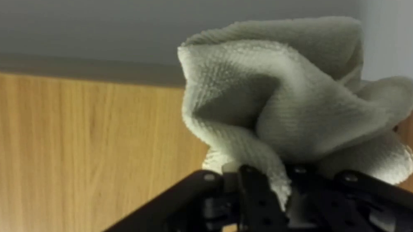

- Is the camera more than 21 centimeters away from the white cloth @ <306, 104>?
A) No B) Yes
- A
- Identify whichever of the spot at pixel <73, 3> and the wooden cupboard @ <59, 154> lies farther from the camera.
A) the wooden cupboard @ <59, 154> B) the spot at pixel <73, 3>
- B
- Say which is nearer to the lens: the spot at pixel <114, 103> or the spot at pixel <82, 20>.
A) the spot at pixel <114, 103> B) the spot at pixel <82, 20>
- A
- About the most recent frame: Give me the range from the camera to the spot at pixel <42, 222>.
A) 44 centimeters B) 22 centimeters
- B
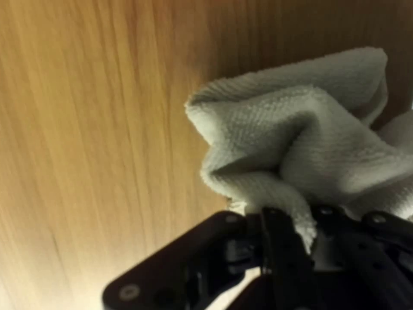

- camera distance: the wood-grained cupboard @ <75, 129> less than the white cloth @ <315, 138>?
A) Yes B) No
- B
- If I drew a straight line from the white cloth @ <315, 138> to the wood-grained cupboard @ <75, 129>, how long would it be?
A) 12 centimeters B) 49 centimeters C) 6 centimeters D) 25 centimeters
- A
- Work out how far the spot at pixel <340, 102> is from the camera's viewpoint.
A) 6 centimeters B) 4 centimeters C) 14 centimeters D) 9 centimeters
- C
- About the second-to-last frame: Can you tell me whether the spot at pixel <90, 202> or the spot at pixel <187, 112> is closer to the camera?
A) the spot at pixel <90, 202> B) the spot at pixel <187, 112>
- B
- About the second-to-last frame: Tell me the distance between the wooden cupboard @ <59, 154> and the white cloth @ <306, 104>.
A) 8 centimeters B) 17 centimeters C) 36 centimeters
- B
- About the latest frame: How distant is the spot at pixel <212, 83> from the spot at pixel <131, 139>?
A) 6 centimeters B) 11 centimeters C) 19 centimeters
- A
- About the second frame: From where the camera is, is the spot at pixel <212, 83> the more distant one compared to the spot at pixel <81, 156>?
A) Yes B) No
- B
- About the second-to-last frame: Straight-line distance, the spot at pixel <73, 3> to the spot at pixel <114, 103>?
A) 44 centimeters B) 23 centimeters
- A
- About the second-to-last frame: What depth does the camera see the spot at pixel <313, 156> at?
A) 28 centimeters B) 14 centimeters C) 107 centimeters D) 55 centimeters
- B
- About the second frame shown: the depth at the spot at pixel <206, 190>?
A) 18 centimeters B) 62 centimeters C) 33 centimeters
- A
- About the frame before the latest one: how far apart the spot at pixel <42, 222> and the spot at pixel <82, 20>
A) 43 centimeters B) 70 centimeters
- A
